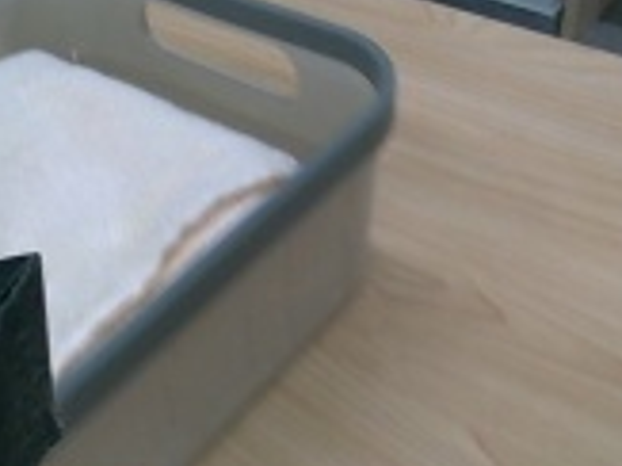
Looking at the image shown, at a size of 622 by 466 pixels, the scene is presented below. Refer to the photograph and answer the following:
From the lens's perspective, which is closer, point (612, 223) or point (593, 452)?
point (593, 452)

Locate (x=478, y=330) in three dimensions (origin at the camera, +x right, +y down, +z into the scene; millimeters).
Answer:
(60, 35, 299)

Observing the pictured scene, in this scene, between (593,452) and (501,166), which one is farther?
(501,166)

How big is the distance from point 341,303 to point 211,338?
83 millimetres

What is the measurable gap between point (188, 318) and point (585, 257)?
0.18 metres

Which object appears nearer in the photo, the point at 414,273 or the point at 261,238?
the point at 261,238

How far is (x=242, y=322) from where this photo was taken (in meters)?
0.24

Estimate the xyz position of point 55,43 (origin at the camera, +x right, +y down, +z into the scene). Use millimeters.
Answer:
(-113, -84, 365)

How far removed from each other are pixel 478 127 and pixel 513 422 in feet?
0.53

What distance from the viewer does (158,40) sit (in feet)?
1.13

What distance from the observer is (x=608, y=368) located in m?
0.28

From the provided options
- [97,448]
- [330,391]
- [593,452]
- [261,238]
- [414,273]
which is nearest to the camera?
[97,448]

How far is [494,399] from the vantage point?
27.7 cm

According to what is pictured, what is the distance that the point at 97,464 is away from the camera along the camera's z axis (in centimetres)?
20.5

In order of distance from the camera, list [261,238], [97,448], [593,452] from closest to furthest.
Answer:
1. [97,448]
2. [261,238]
3. [593,452]

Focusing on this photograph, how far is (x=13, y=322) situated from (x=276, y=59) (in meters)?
0.28

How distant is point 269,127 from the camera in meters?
0.33

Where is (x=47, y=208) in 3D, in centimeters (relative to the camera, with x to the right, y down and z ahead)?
(-8.6, -0.8, 26.9)

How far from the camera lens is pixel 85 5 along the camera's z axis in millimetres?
354

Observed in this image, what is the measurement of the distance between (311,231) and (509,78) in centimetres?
20.6

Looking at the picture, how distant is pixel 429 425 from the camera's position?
0.27m

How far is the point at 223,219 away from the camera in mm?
261

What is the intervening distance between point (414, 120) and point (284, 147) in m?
0.09
